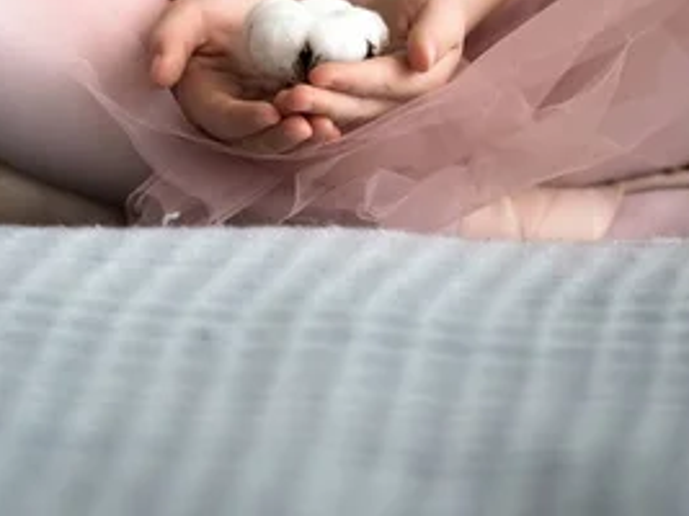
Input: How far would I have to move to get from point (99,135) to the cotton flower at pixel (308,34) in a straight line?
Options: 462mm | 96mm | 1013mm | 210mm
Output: 96mm
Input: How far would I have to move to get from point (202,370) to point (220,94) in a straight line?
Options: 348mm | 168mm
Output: 168mm
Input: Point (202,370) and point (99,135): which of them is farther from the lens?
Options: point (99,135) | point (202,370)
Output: point (99,135)
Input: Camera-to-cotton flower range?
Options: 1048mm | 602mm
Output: 1048mm
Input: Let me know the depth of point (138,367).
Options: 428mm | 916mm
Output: 916mm
